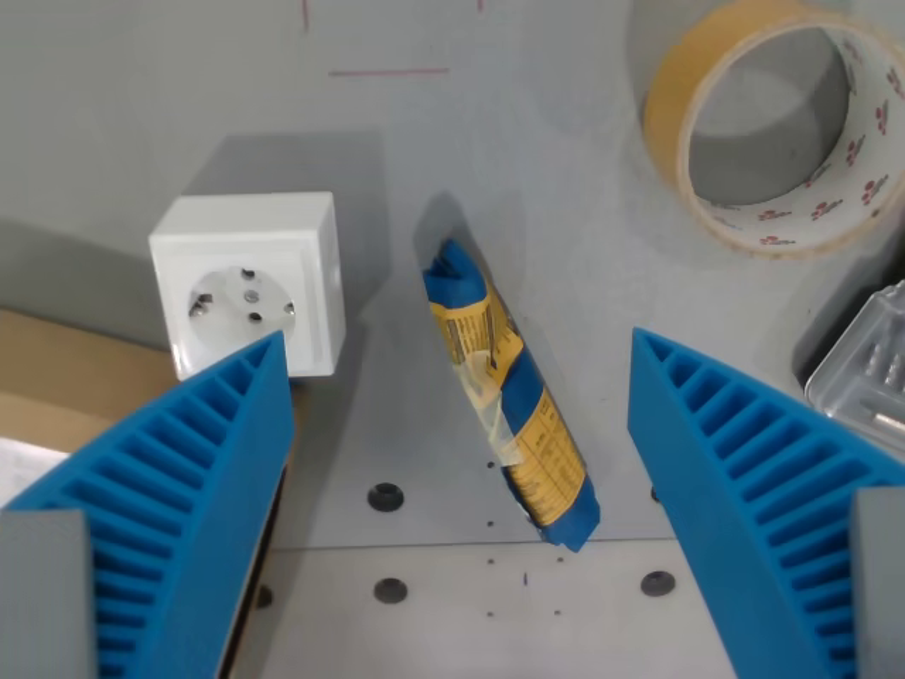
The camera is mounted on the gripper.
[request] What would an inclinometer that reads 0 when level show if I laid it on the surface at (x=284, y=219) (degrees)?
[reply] 88 deg
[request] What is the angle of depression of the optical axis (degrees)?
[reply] 63 deg
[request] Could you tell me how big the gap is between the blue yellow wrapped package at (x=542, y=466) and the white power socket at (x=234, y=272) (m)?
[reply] 0.03m
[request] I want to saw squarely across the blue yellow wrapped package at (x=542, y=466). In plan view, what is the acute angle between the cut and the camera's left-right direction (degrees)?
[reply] 23 deg
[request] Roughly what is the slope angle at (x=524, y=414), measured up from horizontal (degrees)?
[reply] 49 deg
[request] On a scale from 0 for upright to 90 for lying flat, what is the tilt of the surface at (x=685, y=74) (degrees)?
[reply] 2 deg
